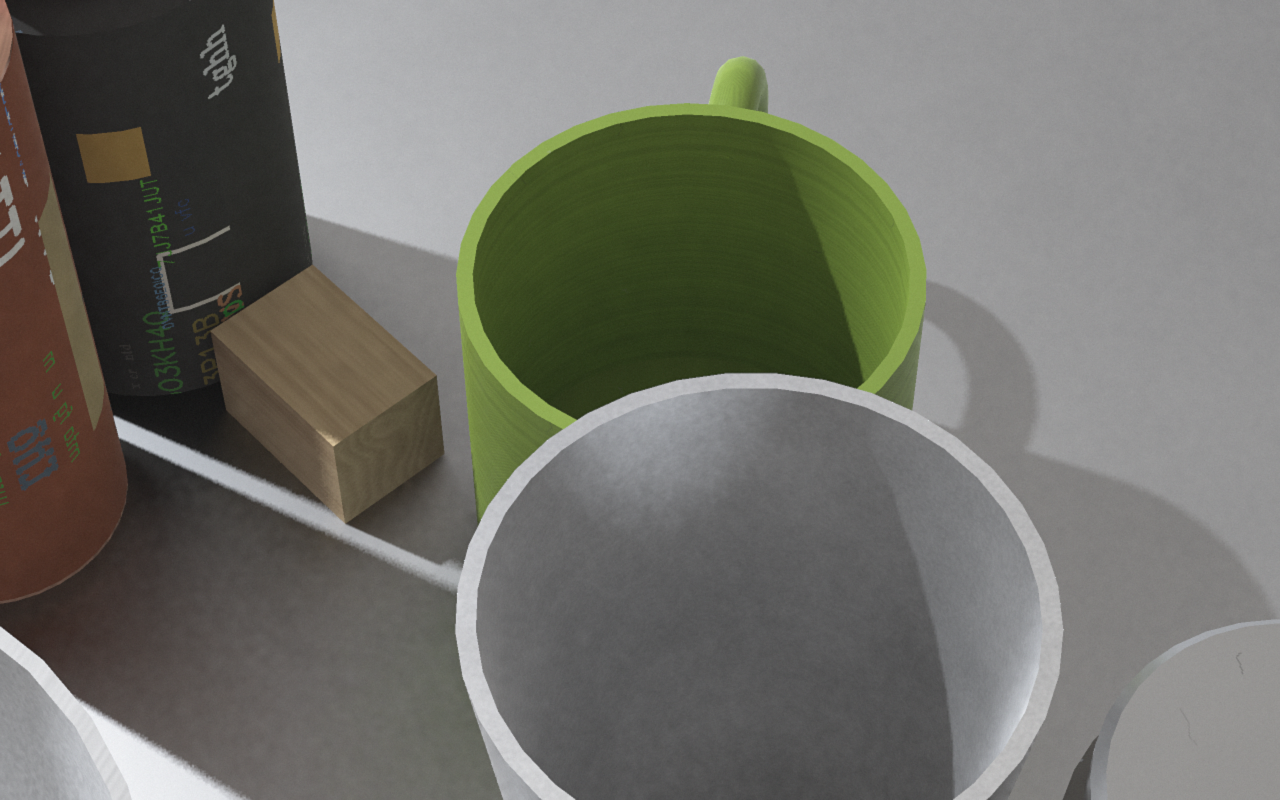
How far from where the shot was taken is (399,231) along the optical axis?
59.7cm

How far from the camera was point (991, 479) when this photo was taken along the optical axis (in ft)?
1.350

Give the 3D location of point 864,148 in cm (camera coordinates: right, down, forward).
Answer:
(5.1, -5.7, 61.2)

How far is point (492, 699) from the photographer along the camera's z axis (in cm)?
38.7

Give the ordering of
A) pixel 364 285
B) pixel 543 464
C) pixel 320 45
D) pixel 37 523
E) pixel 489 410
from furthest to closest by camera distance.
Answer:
pixel 320 45
pixel 364 285
pixel 37 523
pixel 489 410
pixel 543 464

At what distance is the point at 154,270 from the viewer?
53.1 centimetres

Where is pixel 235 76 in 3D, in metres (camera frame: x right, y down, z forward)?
(-0.076, -0.061, 0.508)

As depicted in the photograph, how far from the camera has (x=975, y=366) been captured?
572 millimetres

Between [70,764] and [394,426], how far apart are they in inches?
4.47

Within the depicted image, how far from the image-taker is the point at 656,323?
1.835 feet

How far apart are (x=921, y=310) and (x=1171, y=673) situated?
10.8 centimetres

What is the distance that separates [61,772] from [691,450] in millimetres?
122

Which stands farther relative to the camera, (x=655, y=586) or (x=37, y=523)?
(x=37, y=523)

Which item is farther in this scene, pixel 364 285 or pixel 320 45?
pixel 320 45

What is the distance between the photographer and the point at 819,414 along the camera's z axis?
425mm

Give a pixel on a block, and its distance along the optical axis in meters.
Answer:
[329, 392], 0.535 meters

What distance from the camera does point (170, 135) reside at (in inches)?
19.88

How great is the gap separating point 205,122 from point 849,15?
189 millimetres
